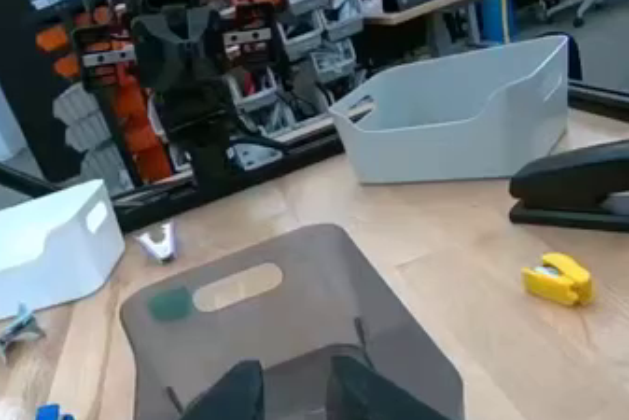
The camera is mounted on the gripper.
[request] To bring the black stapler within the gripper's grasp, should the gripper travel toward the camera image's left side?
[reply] No
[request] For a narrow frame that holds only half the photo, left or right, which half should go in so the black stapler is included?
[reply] Right
